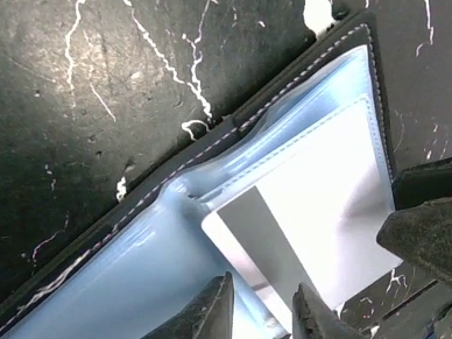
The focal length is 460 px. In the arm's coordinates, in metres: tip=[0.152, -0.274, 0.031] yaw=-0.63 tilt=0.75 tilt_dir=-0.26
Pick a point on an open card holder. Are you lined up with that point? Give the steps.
Open card holder: at (112, 299)
Going straight down, the gripper lands at: (248, 280)
Gap right in the picture ~ -0.044 m
Gap up in the picture ~ 0.014 m, ignoring height (the point only appears below the landing spot because of the viewpoint)
Picture right, in the arm's axes = (cos(yaw), sin(yaw)) = (cos(-0.63), sin(-0.63)) = (0.808, -0.589)
Picture up, in the arm's axes = (-sin(yaw), cos(yaw)) = (0.589, 0.808)
Move = gap right * picture right + gap up * picture up = -0.044 * (0.808, -0.589) + 0.014 * (0.589, 0.808) = (-0.027, 0.037) m
Goal = tip + move = (0.152, -0.274) + (-0.027, 0.037) = (0.125, -0.237) m
Length of the move = sqrt((-0.027)**2 + 0.037**2) = 0.046 m
Lined up (within 0.02 m)? 0.046 >= 0.02, so no
